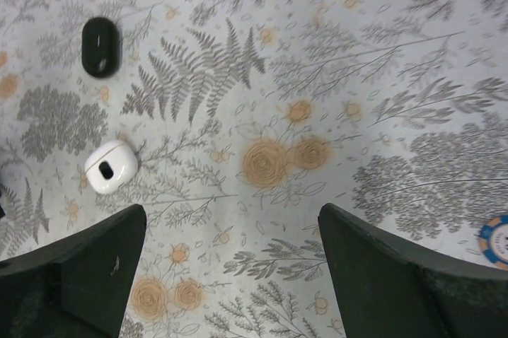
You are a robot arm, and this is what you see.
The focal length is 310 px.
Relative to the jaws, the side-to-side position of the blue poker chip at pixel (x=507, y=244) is 20.3 centimeters right.
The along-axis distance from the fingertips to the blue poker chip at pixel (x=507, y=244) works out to 2.1 centimeters.
